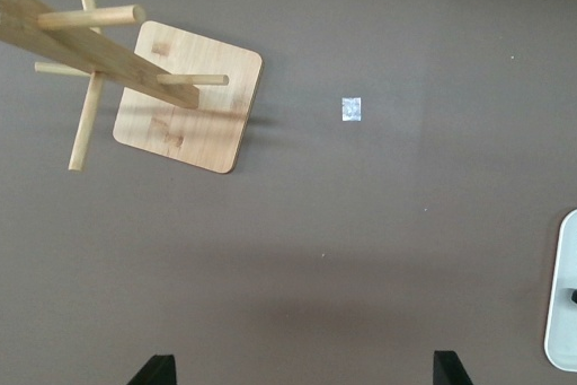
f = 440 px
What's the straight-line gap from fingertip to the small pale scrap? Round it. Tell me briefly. Approximately 44 centimeters.
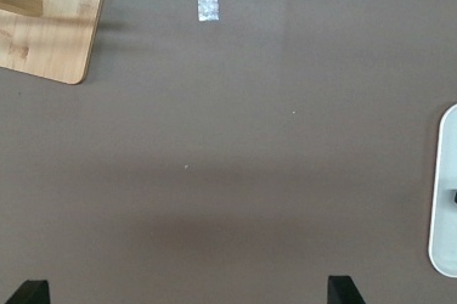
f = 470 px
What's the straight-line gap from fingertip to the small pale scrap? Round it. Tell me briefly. Approximately 44 centimeters.
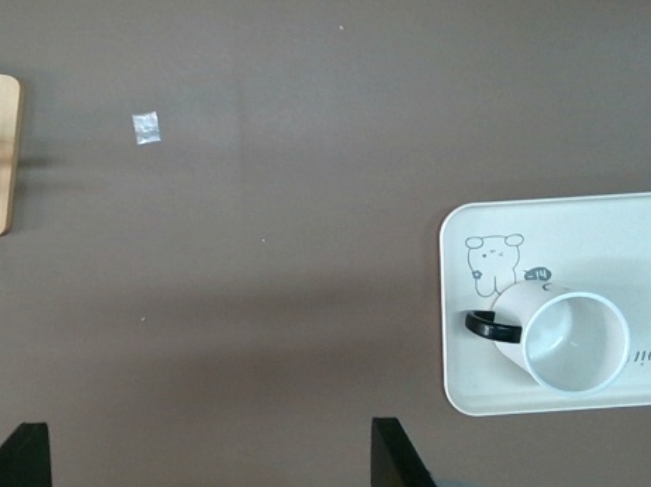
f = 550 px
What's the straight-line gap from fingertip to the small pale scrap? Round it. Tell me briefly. Approximately 42 centimeters.
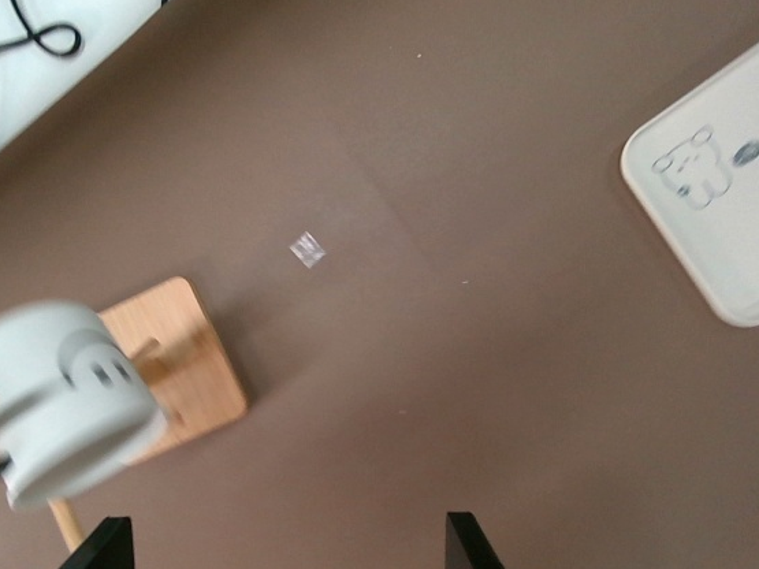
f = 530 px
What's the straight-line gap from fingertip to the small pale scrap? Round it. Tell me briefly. Approximately 40 centimeters.
